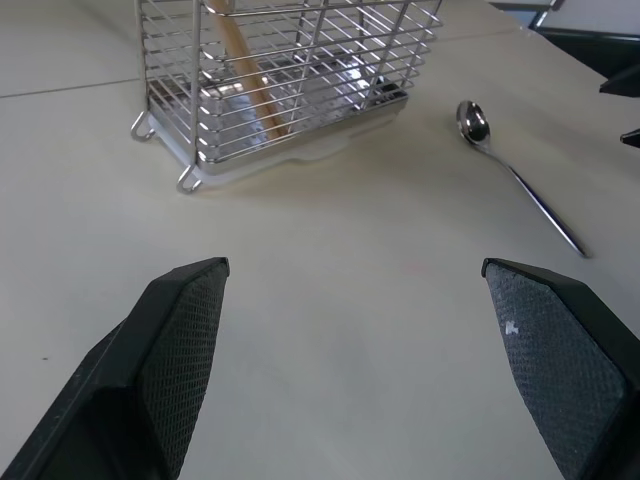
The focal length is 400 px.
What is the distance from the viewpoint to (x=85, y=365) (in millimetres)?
61

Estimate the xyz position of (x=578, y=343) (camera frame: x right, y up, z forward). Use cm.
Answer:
(4.3, -1.8, 6.6)

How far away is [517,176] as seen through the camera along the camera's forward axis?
1.151 ft

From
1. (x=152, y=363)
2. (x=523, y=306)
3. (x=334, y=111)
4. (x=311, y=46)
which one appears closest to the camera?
(x=152, y=363)

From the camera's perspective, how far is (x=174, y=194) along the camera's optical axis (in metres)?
0.24

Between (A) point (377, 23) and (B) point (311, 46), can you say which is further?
(A) point (377, 23)

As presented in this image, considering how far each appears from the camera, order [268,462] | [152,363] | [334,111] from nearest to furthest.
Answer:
[152,363] → [268,462] → [334,111]

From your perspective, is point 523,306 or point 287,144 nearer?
point 523,306

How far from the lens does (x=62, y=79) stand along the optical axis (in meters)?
0.28

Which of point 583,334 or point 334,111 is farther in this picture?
point 334,111

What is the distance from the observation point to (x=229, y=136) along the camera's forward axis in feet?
0.89

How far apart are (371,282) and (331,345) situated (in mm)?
50

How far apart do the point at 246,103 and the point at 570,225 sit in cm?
27.8

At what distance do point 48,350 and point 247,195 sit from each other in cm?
13.7

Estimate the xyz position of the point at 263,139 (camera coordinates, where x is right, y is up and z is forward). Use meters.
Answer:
(-0.039, 0.067, 0.267)

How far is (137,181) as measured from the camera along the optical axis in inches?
9.50

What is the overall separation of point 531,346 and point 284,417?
126 mm

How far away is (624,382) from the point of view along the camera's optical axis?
58 millimetres

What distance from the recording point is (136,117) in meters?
0.28

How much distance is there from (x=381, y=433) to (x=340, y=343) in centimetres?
4.7

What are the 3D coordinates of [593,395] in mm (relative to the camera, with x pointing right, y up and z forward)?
(44, -25, 63)

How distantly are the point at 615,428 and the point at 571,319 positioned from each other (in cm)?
1.7

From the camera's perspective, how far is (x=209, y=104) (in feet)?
0.87
